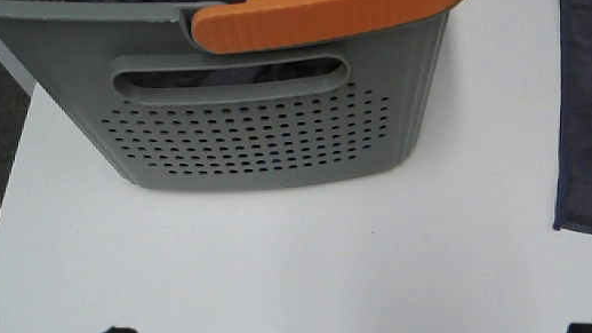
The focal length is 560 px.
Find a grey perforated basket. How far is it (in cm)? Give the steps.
Location: (344, 123)
Endpoints: (27, 67), (422, 113)
Size in the image = √((422 − 27)² + (113 − 67)²) = 398 px
Actual size ≈ 22.8 cm
Depth = focal length × actual size / size in the image = 560 × 22.8 / 398 = 32.1 cm
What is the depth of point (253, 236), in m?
0.41
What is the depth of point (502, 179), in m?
0.43
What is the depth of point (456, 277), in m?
0.39
